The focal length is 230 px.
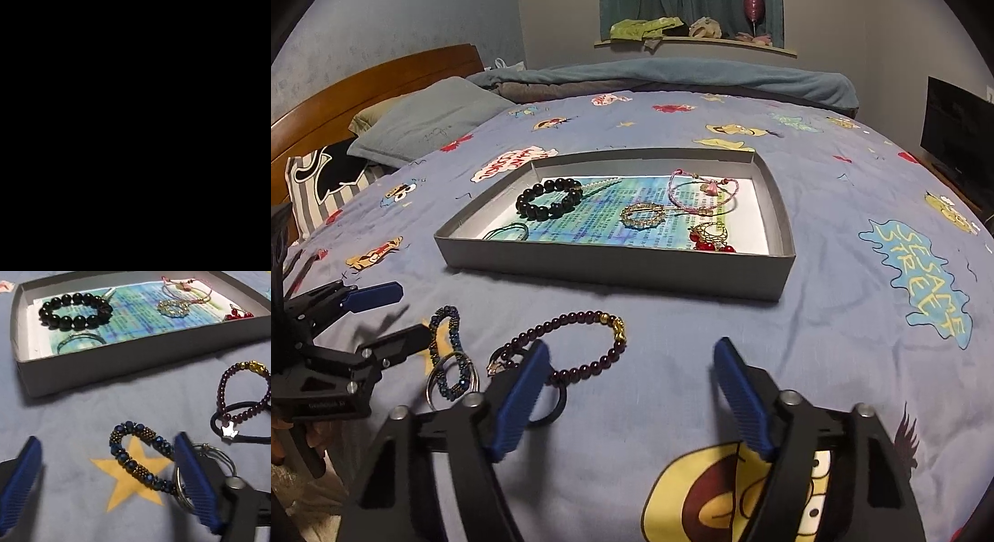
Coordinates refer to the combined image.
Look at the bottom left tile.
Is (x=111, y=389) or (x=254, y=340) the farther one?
(x=254, y=340)

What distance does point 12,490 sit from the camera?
0.236 ft

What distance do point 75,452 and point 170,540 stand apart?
0.080m

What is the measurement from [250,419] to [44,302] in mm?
257

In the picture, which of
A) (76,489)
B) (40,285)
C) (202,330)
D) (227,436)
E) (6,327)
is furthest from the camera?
(40,285)

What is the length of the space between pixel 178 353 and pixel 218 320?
0.113 metres

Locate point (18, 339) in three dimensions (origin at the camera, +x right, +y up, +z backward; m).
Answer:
(-0.106, 0.059, -0.181)

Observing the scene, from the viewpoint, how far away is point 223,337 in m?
0.199

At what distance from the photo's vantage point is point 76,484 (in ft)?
0.412

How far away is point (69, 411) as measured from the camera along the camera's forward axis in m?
0.157

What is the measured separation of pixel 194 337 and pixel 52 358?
0.115m

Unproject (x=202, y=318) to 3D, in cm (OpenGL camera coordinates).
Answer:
(8.4, 10.4, -25.6)

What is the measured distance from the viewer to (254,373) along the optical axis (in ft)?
0.634

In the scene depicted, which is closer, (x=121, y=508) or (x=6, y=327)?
(x=121, y=508)

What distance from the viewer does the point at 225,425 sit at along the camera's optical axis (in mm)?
158

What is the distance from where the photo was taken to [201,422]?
0.162 metres

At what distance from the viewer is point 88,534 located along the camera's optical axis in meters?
0.111
